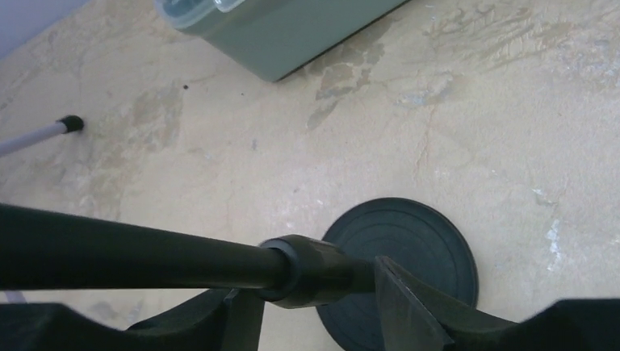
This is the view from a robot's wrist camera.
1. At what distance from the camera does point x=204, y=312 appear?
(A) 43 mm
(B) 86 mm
(B) 86 mm
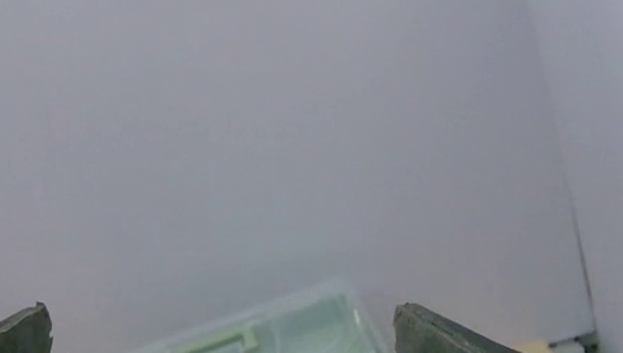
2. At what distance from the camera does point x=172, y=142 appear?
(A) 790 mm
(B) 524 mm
(A) 790 mm
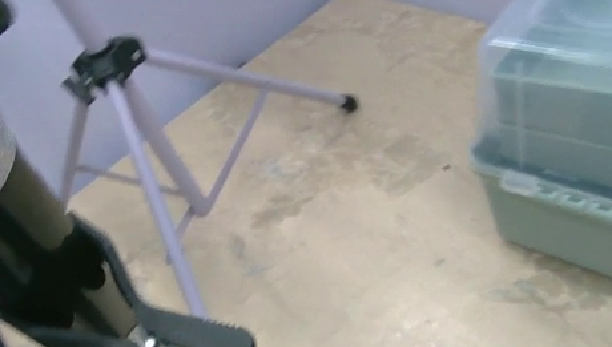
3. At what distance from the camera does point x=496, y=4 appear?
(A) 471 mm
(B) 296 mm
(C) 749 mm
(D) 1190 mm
(C) 749 mm
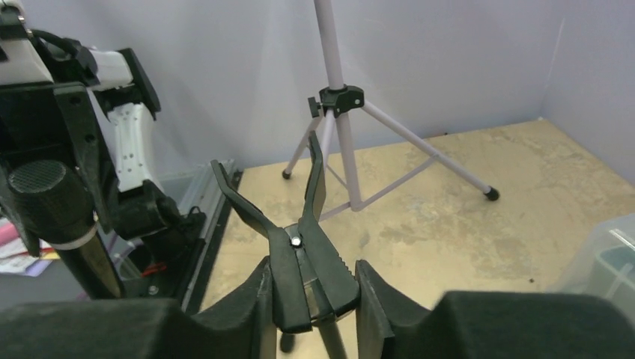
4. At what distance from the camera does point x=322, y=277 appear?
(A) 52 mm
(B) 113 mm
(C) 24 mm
(B) 113 mm
